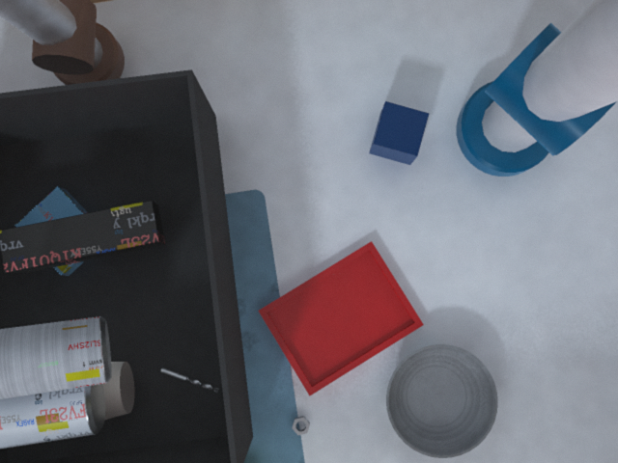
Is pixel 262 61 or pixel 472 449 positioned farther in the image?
pixel 262 61

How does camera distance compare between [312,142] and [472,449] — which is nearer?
[472,449]

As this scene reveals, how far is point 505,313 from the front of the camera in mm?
793

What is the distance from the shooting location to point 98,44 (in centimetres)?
77.5

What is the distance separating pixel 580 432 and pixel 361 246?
348mm

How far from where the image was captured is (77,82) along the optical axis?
0.78 metres

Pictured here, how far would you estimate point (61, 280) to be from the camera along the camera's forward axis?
2.595 ft

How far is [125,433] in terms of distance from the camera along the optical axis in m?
0.77

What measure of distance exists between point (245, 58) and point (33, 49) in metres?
0.25

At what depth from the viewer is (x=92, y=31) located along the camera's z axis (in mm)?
726

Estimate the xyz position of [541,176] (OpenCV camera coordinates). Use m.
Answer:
(0.292, -0.070, 0.809)

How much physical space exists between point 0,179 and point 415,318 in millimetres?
542

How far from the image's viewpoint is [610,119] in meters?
0.82

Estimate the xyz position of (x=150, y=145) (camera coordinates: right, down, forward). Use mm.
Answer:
(-199, -108, 807)

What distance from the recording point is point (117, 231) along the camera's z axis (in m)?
0.73

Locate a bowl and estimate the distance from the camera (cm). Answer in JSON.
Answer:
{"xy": [441, 401], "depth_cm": 78.0}

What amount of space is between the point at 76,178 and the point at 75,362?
28.3 cm

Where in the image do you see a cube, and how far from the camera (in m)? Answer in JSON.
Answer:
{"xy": [399, 133], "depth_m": 0.759}
